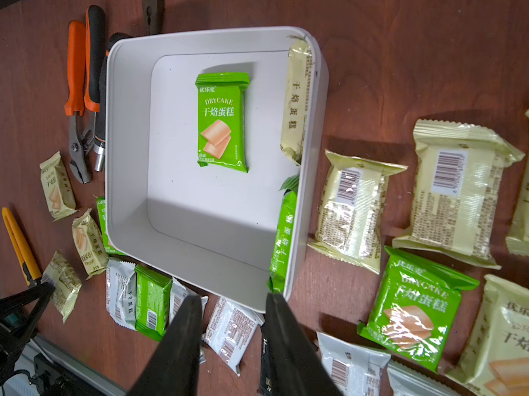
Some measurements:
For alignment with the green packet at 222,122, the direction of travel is left.
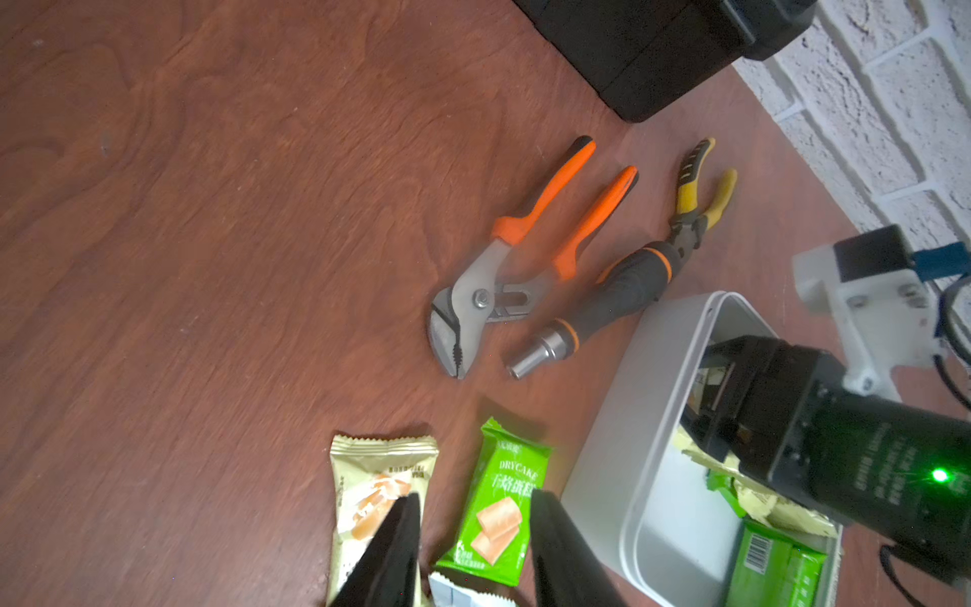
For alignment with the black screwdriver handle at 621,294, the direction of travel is right.
